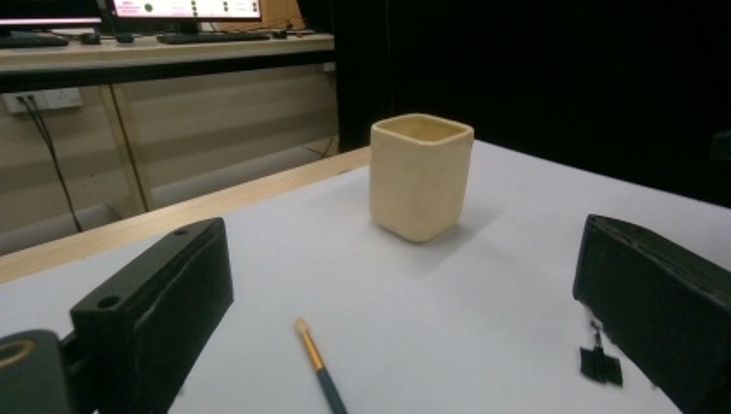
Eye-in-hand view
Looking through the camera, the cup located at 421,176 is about 0.343 m away.
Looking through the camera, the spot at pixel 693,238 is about 0.408 m away.
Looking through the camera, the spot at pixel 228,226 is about 0.405 m away.
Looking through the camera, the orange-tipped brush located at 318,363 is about 0.248 m away.
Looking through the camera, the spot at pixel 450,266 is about 0.354 m away.
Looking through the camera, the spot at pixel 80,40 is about 1.317 m away.
